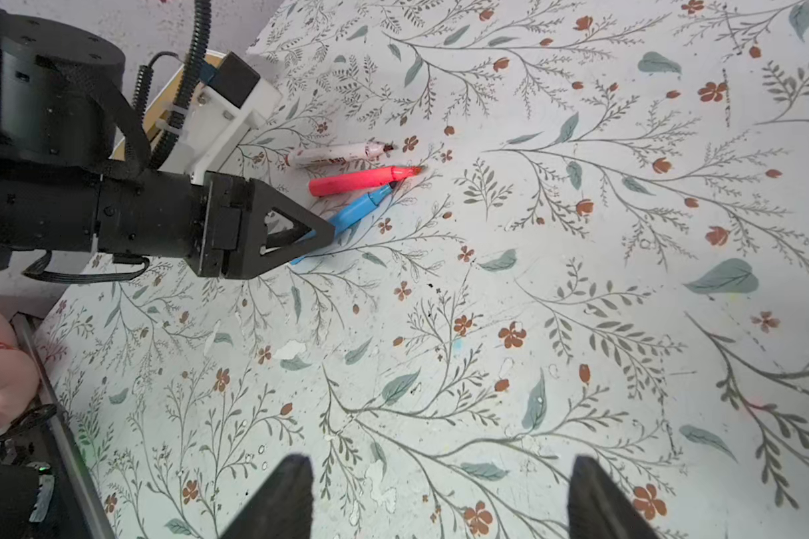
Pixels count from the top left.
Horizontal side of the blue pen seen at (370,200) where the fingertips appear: right
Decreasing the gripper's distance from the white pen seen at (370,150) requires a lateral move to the left.
